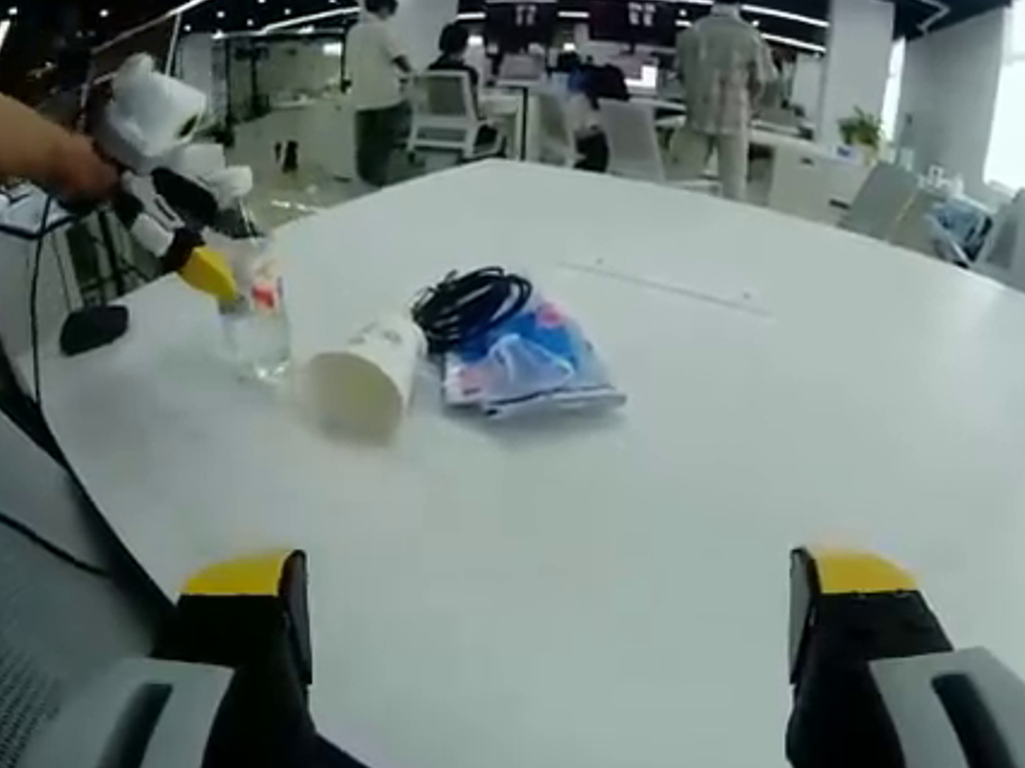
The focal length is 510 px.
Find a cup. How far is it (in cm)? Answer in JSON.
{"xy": [361, 375], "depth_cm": 32.5}
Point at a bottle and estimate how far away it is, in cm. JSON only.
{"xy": [258, 320], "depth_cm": 34.8}
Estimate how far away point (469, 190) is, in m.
0.956
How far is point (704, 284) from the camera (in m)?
0.622
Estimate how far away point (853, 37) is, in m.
4.065
